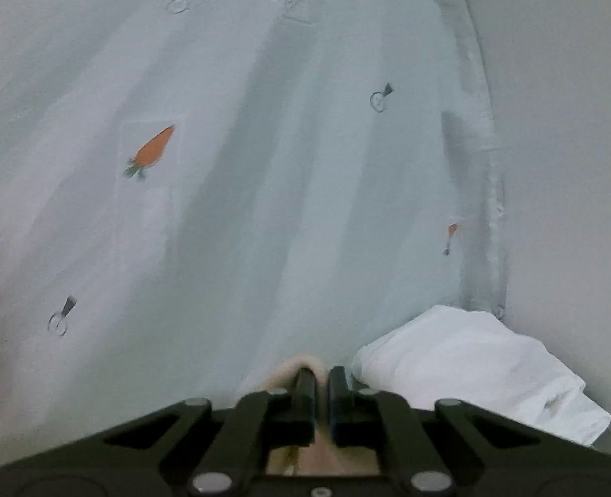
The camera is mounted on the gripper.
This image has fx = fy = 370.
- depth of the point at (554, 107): 448mm.
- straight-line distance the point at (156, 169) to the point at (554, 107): 561mm.
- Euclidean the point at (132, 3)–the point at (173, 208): 270mm.
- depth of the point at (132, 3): 350mm.
